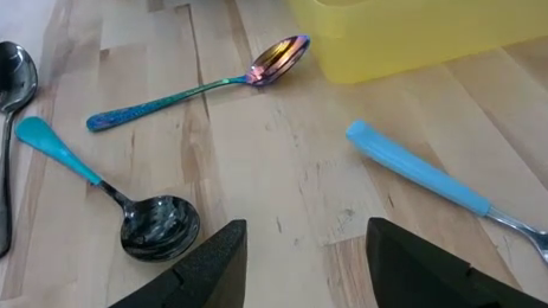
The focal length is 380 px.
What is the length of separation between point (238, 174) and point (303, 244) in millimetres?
63

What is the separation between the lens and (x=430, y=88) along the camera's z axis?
0.879ft

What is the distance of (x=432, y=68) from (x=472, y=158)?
0.084 m

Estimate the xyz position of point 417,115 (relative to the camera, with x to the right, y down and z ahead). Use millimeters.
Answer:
(94, -25, 253)

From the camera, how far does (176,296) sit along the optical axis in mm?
63

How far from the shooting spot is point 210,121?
10.78 inches

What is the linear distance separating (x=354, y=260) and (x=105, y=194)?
15.9cm

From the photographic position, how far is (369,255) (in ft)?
0.335

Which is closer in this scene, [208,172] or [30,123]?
[208,172]

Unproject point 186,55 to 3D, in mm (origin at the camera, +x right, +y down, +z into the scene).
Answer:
(-74, -84, 328)

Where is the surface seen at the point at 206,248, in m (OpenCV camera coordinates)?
(-0.015, 0.021, 0.085)

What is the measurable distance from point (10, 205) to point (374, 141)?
236 millimetres

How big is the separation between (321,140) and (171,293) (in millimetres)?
195

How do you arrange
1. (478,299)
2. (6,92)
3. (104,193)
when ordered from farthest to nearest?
(6,92) → (104,193) → (478,299)

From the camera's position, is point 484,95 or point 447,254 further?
point 484,95

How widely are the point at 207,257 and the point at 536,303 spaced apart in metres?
0.059

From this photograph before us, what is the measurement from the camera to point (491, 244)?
0.192 meters

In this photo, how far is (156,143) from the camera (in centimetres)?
26.7

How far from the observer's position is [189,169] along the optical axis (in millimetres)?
248

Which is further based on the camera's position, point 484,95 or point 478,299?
point 484,95

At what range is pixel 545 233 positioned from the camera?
19.0 cm

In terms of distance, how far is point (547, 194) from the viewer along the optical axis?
0.206 metres

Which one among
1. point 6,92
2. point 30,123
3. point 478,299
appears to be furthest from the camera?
point 6,92
